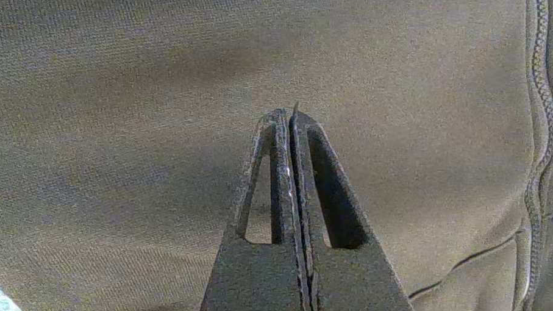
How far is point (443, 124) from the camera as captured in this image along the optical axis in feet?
0.674

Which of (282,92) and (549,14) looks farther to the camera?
(549,14)

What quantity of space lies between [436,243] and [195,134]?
0.146 meters

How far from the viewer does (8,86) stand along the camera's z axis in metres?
0.107

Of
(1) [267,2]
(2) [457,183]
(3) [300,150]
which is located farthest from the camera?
(2) [457,183]

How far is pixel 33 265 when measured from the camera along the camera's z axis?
0.399 ft

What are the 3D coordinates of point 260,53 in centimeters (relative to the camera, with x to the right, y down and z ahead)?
(-0.6, -3.8, 14.4)

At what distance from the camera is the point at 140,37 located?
0.123 m

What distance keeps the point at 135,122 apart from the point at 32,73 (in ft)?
0.108

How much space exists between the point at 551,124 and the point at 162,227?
0.236m

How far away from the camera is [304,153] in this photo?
102 millimetres

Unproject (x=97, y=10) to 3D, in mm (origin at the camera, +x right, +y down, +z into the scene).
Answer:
(-55, -44, 116)

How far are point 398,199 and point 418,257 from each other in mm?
37

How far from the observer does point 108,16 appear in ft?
0.385

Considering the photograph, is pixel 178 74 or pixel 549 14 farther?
pixel 549 14

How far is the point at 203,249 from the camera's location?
14.6 cm

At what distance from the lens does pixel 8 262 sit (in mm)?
118

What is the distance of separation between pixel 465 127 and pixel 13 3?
20.7cm

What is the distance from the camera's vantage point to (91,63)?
0.117 m

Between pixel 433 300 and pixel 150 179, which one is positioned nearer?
pixel 150 179

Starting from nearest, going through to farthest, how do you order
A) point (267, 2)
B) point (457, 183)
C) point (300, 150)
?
1. point (300, 150)
2. point (267, 2)
3. point (457, 183)

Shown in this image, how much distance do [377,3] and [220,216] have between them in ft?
0.363

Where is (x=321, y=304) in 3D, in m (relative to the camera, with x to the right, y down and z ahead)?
(0.008, 0.027, 0.074)
